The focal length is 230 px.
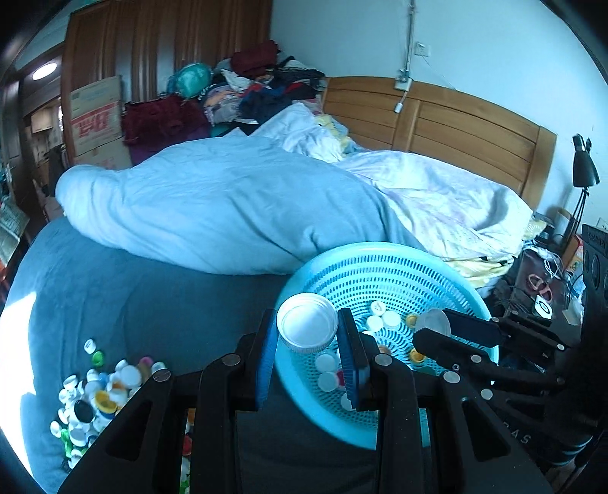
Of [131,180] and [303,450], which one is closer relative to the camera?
[303,450]

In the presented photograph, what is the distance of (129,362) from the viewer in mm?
311

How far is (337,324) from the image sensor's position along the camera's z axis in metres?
0.112

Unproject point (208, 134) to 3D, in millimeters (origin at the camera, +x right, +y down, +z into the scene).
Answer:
(-682, -872, 1385)

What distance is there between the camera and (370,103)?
3.564 feet

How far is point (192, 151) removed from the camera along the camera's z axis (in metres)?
0.957

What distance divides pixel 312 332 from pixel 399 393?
0.183ft

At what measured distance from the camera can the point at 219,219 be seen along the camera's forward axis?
0.596 m

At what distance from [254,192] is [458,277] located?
56.3 centimetres

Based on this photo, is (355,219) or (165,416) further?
(355,219)

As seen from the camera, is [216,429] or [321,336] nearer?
[216,429]

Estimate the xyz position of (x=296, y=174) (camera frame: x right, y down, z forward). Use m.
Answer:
(-0.024, -0.253, 0.678)

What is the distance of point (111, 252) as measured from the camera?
549 mm

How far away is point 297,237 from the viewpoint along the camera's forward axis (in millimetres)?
485

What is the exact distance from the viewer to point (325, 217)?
533 millimetres

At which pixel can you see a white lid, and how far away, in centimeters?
(306,328), 11.1 centimeters

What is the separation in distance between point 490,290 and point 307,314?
1.875ft
